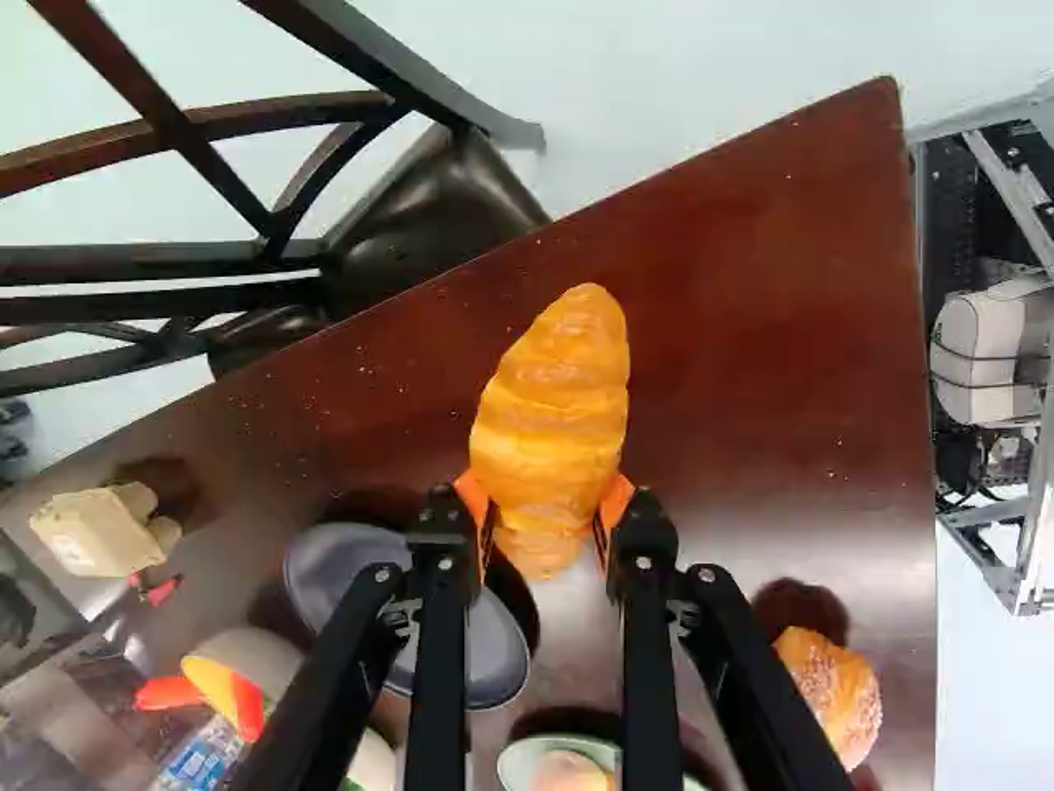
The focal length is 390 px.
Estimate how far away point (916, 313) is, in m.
0.173
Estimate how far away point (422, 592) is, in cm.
12.1
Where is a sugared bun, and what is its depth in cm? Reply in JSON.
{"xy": [835, 683], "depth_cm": 23.2}
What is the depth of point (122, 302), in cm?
40.4
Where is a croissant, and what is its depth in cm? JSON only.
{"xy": [547, 435], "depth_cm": 13.8}
